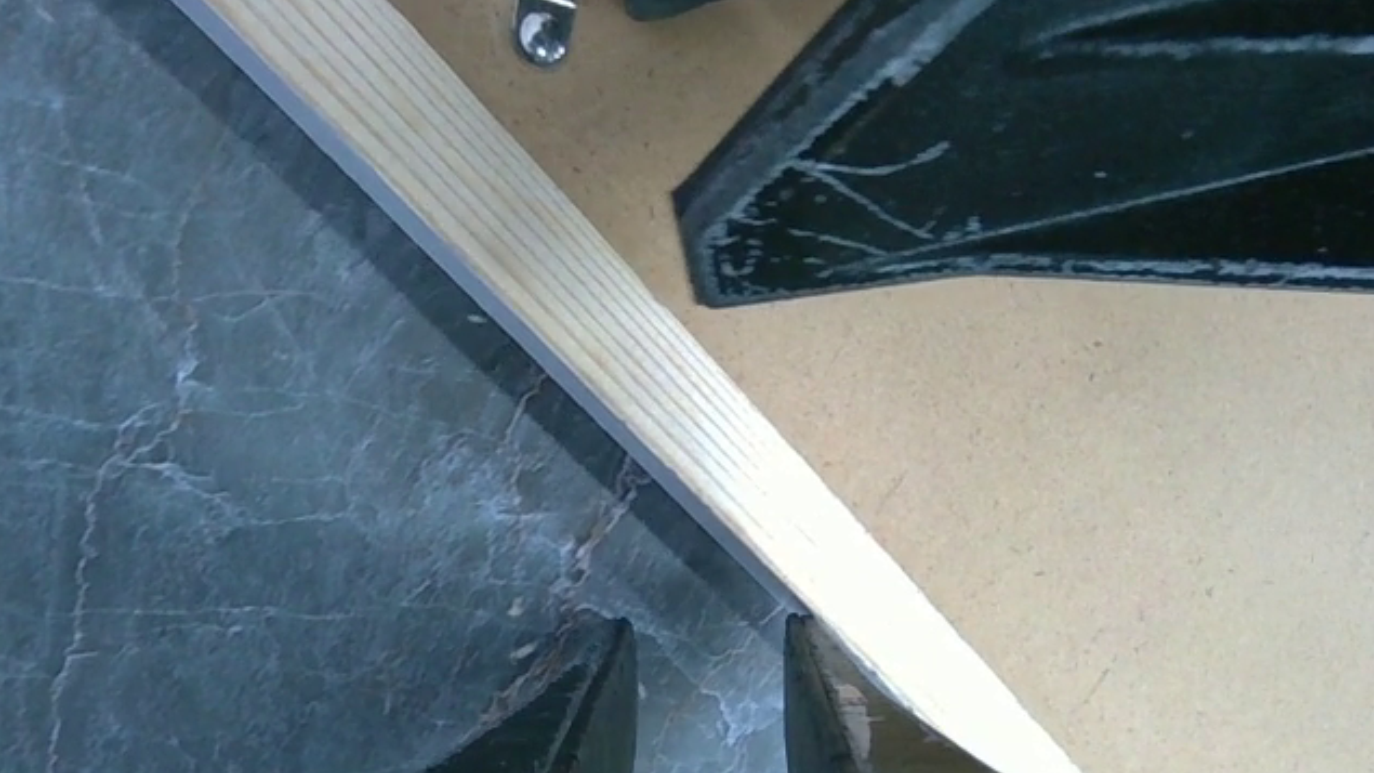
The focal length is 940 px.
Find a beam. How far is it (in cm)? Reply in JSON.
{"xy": [329, 53], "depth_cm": 10.7}
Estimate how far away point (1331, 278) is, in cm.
8.8
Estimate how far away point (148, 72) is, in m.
0.112
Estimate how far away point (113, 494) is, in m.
0.120
